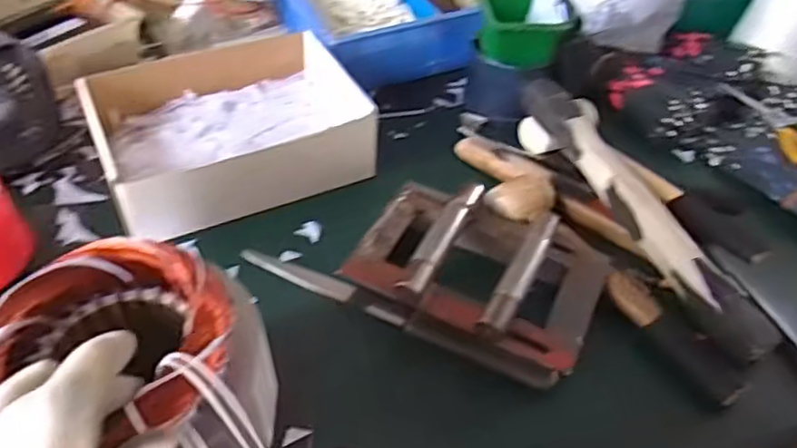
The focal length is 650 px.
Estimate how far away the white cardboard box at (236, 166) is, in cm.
64.0
